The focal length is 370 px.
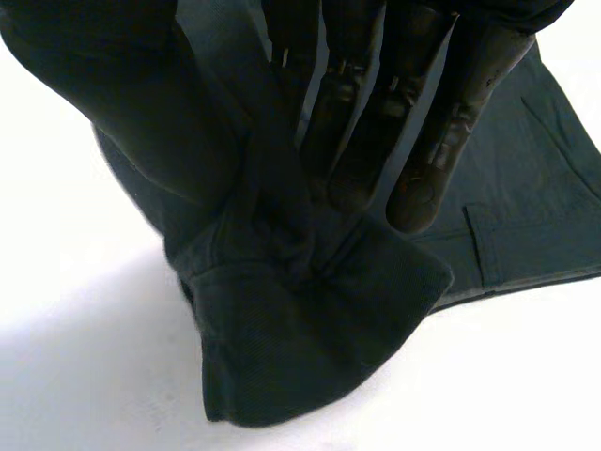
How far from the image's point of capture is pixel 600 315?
0.928ft

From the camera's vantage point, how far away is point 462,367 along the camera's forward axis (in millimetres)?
225

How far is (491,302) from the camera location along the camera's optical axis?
247 mm

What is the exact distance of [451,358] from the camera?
22.4 cm

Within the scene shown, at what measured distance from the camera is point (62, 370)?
16.8 centimetres

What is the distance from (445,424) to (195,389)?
0.140m

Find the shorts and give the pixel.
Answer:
(309,339)

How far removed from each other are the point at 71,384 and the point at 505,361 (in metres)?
0.248

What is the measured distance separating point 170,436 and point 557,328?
264mm

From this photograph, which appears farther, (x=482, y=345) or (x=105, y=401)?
(x=482, y=345)

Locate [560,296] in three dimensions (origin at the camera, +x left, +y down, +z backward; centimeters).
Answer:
(-19.1, 5.4, -26.6)

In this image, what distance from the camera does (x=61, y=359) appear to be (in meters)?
0.169

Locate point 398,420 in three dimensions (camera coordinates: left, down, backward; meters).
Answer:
(-0.055, 0.107, -0.199)

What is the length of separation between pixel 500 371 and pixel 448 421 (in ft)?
0.174

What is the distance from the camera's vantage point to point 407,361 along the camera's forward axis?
0.213 meters

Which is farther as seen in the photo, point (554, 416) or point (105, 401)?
point (554, 416)

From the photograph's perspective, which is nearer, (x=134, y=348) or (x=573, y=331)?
(x=134, y=348)

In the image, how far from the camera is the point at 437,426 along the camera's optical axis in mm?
206
